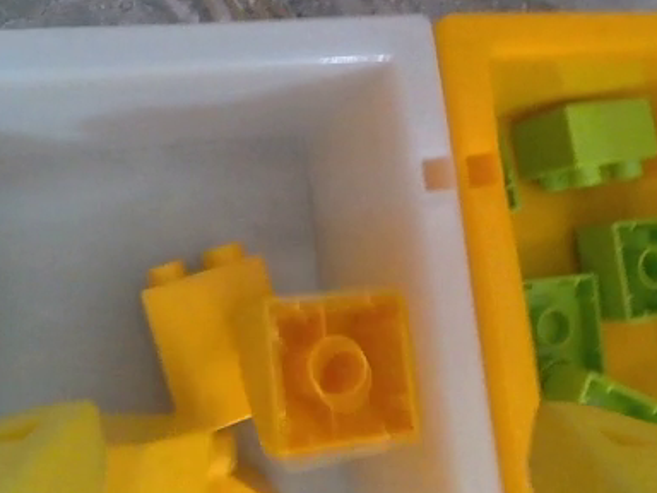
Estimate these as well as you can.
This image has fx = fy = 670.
Compared with point <278, 266>, is the white bin seen at <94, 60> farther from the camera?
Answer: No
Compared with point <262, 481>, is point <565, 283> farther from the camera?
Answer: Yes
What distance separates point <408, 74> from the camera?
Answer: 140 mm
Guess how far point <112, 492> is from the lens.
Answer: 135 mm
